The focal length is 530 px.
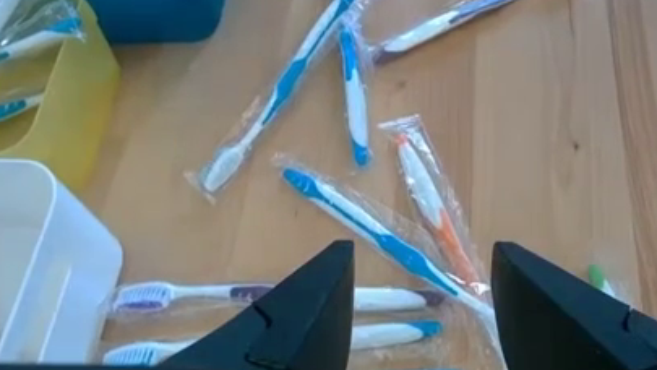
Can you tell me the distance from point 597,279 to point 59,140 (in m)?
0.322

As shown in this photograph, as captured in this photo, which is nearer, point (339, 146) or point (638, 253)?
point (638, 253)

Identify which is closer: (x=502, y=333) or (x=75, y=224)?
(x=502, y=333)

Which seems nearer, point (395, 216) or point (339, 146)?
point (395, 216)

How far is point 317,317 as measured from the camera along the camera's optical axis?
0.072m

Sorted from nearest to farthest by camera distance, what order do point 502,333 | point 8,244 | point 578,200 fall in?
point 502,333 < point 578,200 < point 8,244

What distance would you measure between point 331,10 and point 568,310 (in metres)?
0.336

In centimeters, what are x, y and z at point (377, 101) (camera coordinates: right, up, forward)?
(3.4, 5.7, 35.4)

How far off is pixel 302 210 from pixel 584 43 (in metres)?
0.228

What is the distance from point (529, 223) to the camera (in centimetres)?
30.1

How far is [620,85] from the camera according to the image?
0.333 m

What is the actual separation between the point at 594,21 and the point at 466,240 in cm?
19.5

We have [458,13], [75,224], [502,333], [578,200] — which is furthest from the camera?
[458,13]

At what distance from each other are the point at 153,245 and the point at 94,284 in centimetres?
4.3

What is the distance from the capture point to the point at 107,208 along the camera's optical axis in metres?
0.348

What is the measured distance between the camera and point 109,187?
355mm

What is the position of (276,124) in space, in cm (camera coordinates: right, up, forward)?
(-3.4, 4.1, 35.7)

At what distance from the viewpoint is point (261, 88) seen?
1.224 ft

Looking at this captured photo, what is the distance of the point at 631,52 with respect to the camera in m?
0.342

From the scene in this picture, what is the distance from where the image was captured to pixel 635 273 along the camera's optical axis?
28.0cm

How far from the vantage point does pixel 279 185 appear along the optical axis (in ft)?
1.104

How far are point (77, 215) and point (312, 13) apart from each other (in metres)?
0.220

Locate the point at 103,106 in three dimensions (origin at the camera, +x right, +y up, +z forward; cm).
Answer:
(-15.4, 5.4, 37.2)
